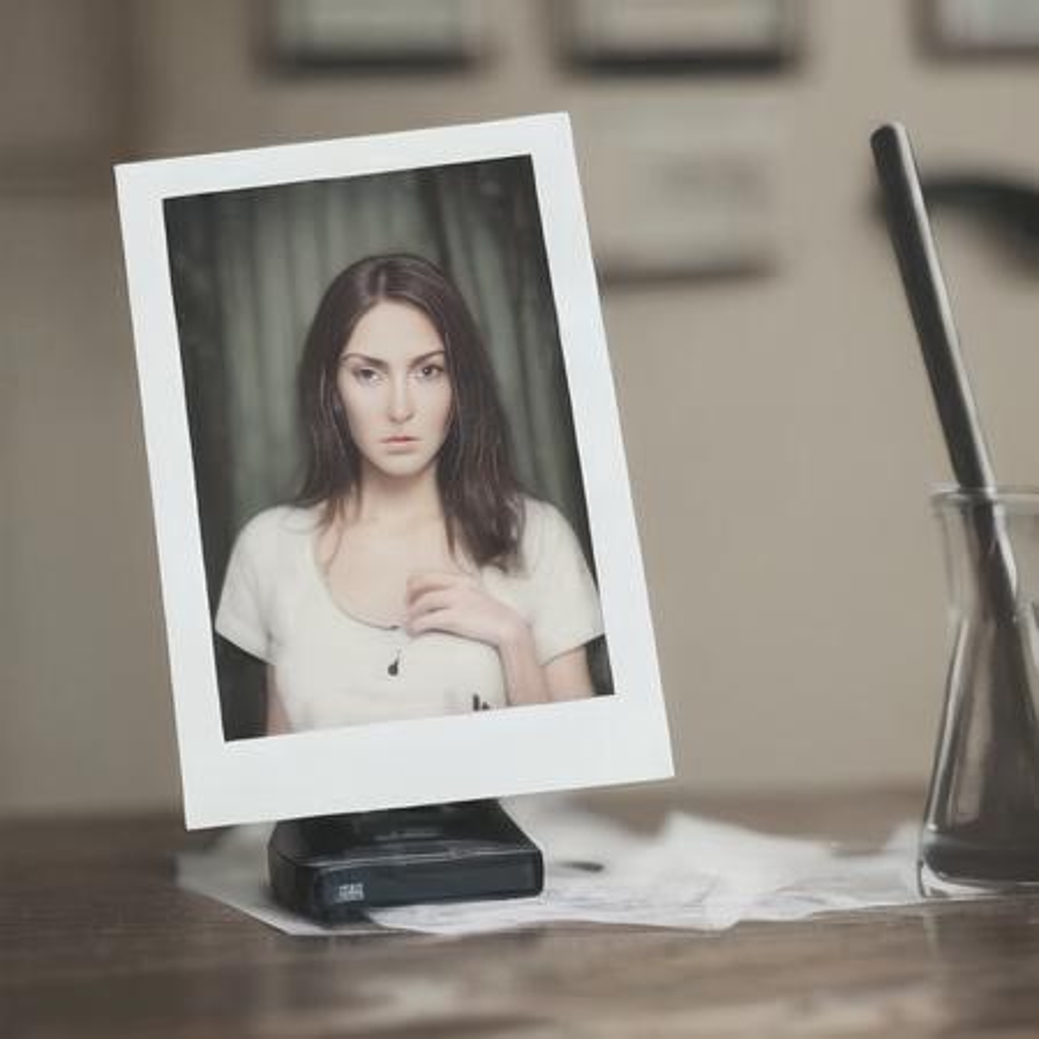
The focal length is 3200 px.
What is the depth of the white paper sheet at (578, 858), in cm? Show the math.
Opposite edges: (176, 872), (915, 858)
True size ≈ 12.1 cm
Size in the image = √((915 − 176)² + (872 − 858)²) = 739 px
Depth = focal length × true size / size in the image = 3200 × 12.1 / 739 = 52.4 cm
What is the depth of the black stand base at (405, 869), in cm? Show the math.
Opposite edges: (269, 881), (542, 853)
True size ≈ 4.3 cm
Size in the image = √((542 − 269)² + (881 − 853)²) = 274 px
Depth = focal length × true size / size in the image = 3200 × 4.3 / 274 = 50.2 cm
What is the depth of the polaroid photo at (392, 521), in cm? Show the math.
Opposite edges: (356, 136), (432, 803)
True size ≈ 10.6 cm
Size in the image = √((432 − 356)² + (803 − 136)²) = 671 px
Depth = focal length × true size / size in the image = 3200 × 10.6 / 671 = 50.6 cm
